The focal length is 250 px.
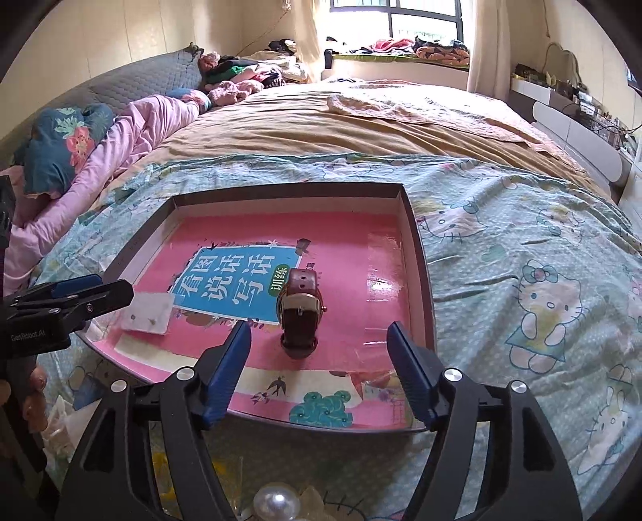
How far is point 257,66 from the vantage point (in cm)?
143.9

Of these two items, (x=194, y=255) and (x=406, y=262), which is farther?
(x=194, y=255)

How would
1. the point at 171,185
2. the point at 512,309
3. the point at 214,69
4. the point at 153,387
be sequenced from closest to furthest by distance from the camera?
the point at 153,387, the point at 512,309, the point at 171,185, the point at 214,69

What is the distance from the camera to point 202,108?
1067 millimetres

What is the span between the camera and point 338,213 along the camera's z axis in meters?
0.269

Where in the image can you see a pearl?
(276,503)

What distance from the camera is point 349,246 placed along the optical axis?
9.14 inches

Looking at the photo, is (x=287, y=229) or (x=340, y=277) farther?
(x=287, y=229)

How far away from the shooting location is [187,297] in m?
0.205

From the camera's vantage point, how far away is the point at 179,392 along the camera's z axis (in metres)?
0.061

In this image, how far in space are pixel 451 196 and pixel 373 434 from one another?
11.00 inches

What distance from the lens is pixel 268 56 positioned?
1648 millimetres

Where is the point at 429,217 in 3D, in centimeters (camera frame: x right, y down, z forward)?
(12.1, -5.0, 24.7)

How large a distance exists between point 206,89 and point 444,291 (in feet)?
7.400

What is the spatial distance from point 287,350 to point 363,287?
78 millimetres

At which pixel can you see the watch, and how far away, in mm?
(300, 311), 132 mm

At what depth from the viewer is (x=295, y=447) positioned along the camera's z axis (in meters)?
0.120

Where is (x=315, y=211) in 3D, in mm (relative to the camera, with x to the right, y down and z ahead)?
(-4, -60, 275)

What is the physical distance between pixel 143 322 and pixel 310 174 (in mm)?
288
